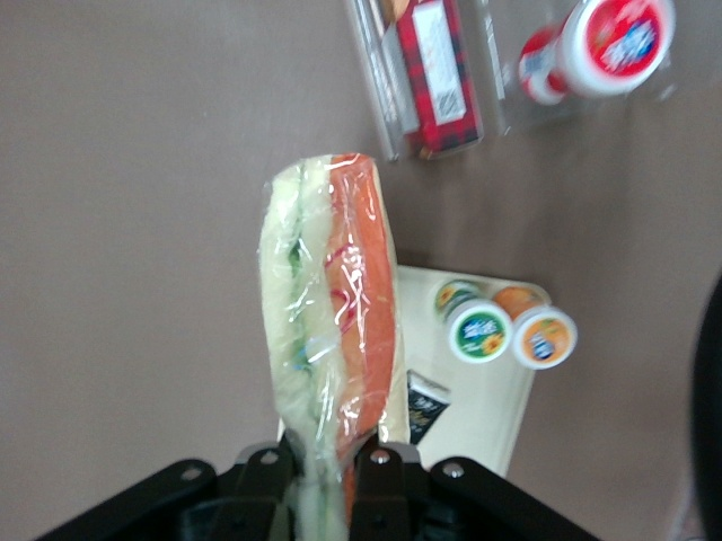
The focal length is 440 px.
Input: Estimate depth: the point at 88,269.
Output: 42.9 cm.
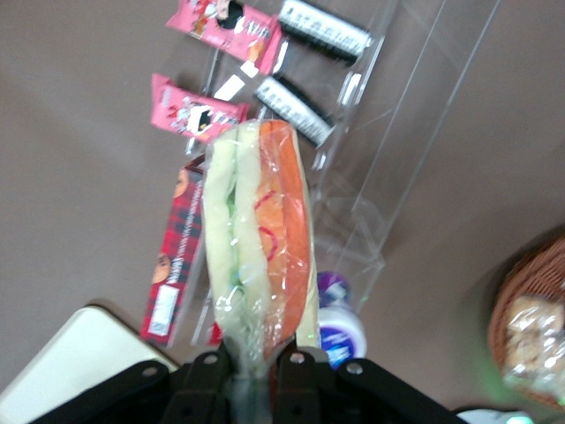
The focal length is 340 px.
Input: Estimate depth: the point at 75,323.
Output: 56.9 cm.
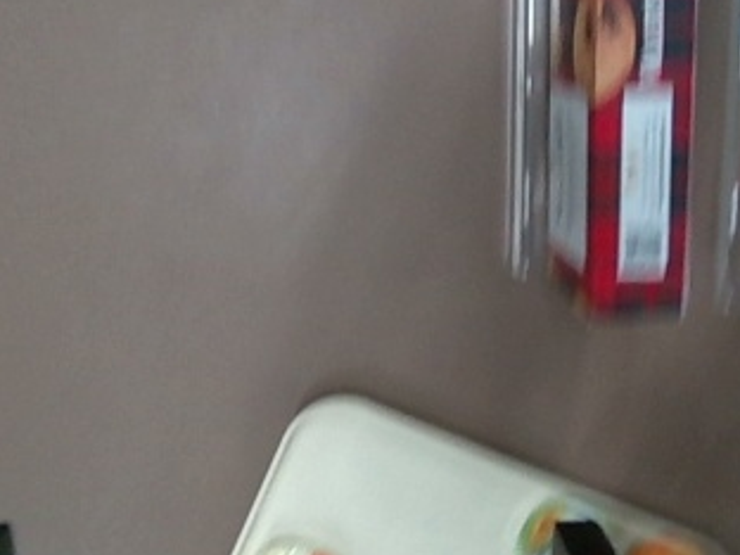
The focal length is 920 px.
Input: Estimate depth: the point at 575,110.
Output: 39.0 cm.
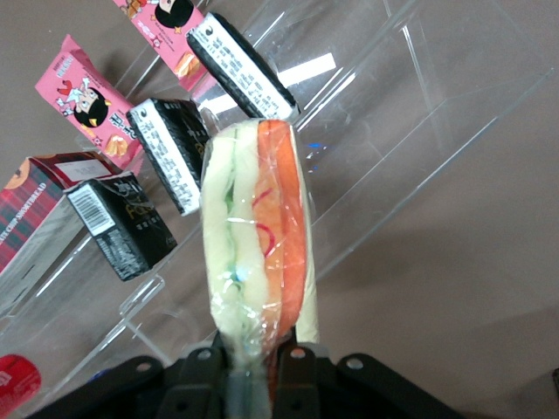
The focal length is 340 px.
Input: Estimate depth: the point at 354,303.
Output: 36.6 cm.
